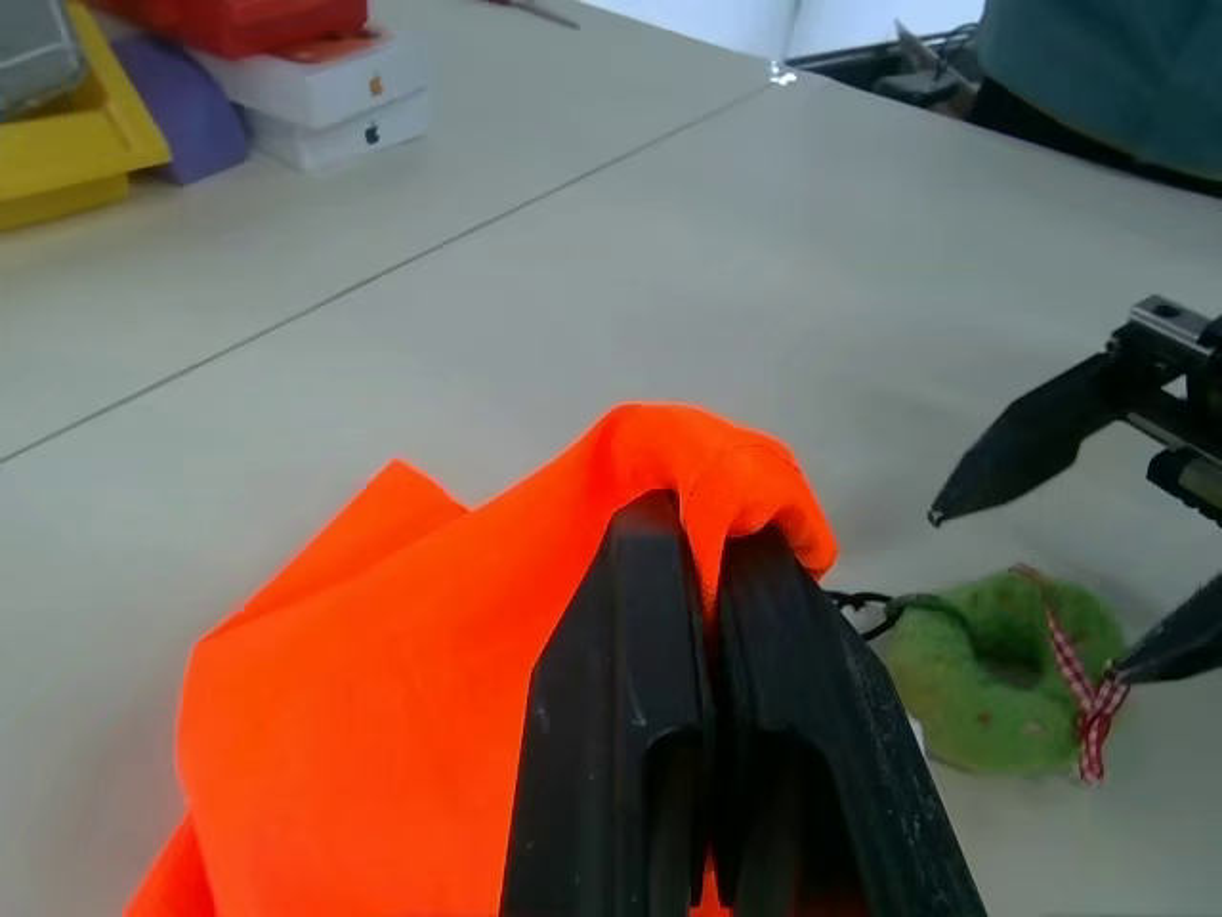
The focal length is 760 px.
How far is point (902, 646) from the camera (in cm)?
20.1
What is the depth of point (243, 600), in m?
0.201
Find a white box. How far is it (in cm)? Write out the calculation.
Pixel: (302, 148)
Endpoints: (250, 142), (426, 123)
Apparent span = √((426 − 250)² + (142 − 123)²) = 177 px
Physical span ≈ 10.1 cm
Depth = focal length × physical span ÷ apparent span = 760 × 10.1 ÷ 177 = 43.4 cm
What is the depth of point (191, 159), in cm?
37.9
